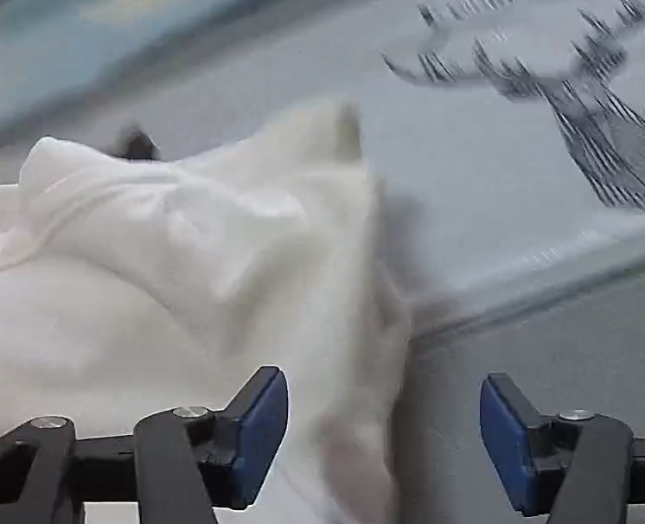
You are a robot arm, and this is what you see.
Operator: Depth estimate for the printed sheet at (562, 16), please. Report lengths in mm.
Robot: 368 mm
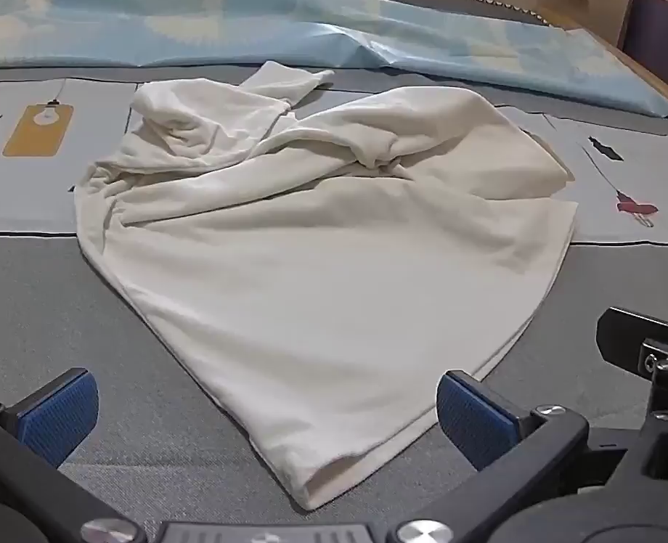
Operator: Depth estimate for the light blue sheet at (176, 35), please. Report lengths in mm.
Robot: 704 mm
